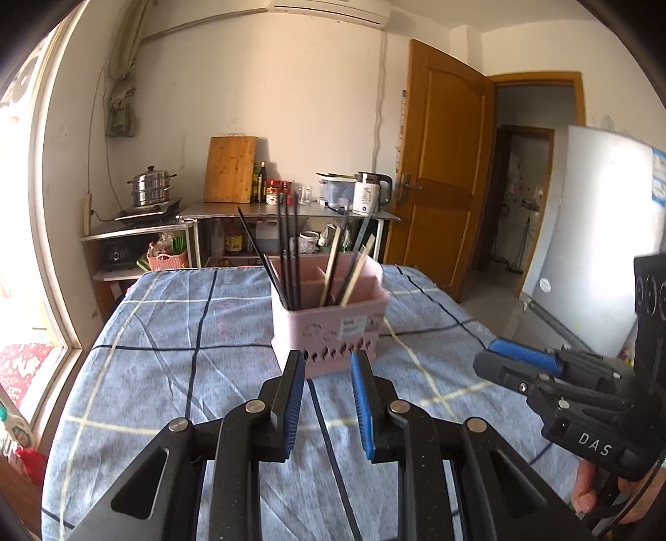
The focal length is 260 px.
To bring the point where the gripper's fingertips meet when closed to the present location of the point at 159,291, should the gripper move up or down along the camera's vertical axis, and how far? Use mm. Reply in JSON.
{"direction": "up", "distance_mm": 35}

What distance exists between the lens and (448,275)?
1.843 m

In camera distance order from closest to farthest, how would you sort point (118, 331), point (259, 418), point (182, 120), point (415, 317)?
point (259, 418), point (118, 331), point (415, 317), point (182, 120)

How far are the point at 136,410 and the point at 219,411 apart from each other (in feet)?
0.390

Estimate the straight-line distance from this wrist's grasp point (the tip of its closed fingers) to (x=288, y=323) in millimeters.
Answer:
170

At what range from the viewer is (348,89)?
133.7 centimetres

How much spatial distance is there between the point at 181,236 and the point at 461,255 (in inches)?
75.18

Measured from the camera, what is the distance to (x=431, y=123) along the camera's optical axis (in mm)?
1240

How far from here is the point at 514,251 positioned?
3101 millimetres

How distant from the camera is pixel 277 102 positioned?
128.8 centimetres

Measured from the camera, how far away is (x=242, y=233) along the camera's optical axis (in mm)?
1528

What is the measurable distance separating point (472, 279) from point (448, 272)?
3.629 ft

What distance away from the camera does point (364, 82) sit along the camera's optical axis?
132.6 cm

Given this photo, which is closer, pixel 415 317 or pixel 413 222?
pixel 415 317

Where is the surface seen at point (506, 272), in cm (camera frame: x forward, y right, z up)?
(307.8, 257.2, 27.4)

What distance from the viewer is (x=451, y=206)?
5.109 ft

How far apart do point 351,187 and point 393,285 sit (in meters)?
1.025

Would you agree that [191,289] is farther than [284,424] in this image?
Yes

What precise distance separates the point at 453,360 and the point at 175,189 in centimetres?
175.7

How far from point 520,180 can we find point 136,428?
4.221 meters

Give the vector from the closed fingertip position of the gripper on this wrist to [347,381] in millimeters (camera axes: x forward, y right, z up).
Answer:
(205, 24, -88)

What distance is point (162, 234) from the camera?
112.7cm

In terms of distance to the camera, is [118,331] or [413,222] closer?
[118,331]

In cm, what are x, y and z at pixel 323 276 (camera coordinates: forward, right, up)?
(36.3, -1.0, 2.1)

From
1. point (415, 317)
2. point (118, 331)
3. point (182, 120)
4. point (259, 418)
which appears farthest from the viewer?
point (182, 120)

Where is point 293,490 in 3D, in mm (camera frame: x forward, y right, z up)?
(192, -35, -194)

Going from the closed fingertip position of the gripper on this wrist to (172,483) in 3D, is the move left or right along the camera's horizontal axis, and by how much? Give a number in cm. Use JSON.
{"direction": "left", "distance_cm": 3.9}
